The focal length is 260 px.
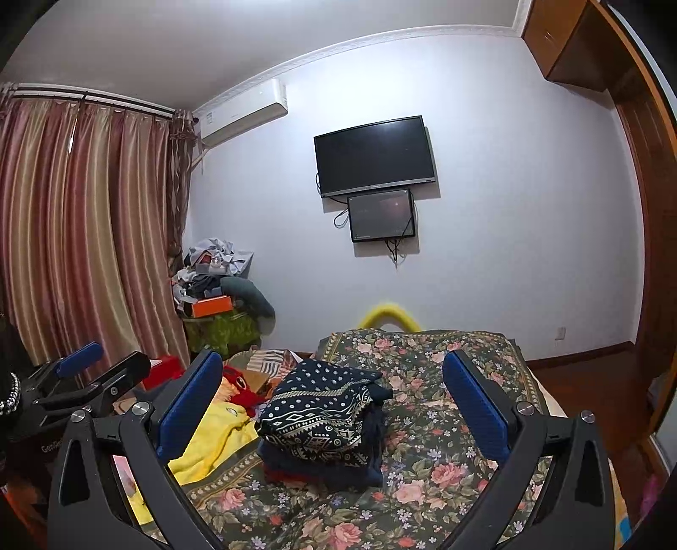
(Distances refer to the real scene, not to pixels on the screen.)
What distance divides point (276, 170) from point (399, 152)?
2.923 feet

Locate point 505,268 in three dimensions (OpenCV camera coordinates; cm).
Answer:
(106.4, -6.7, 133.0)

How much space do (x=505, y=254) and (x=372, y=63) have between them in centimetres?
156.9

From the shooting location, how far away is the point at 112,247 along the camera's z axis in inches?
52.39

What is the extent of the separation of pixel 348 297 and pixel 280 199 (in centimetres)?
84.9

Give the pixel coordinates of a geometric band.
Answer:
(322, 414)

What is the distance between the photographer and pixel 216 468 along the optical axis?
1.303ft

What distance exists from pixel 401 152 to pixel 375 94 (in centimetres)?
50.4

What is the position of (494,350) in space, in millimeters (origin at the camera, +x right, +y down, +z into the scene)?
(559, 242, 740)

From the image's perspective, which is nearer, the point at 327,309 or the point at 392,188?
the point at 392,188

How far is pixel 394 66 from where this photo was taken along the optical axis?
1316mm

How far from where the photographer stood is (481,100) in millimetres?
1170

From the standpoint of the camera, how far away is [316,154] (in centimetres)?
157.8

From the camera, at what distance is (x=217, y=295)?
160.9 cm

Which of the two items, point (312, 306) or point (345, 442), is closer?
point (345, 442)

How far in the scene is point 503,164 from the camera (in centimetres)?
122.0

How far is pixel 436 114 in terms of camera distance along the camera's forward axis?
1.307 m

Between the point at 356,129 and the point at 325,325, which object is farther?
the point at 325,325
